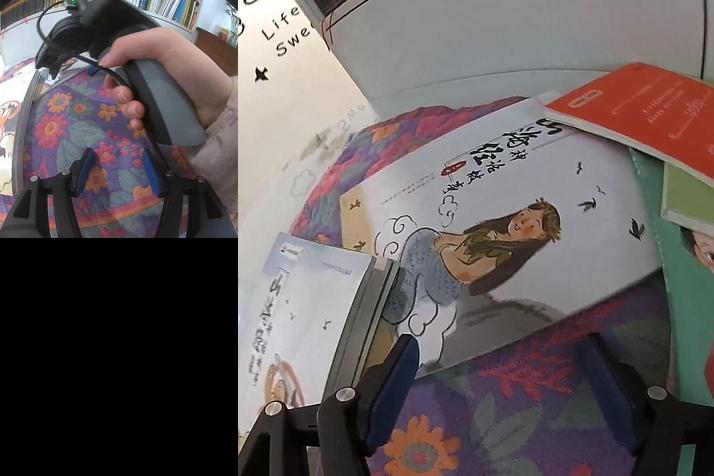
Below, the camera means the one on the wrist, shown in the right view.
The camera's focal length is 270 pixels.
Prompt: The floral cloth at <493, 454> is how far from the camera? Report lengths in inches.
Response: 3.4 inches

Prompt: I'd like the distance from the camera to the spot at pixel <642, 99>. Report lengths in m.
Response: 0.144 metres

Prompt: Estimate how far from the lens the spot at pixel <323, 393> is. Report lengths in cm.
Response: 10.9 centimetres

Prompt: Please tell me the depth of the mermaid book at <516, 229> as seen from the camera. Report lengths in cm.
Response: 13.8 centimetres

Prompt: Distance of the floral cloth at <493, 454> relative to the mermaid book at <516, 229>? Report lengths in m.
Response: 0.108 metres

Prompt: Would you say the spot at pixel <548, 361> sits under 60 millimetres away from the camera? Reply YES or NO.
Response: NO

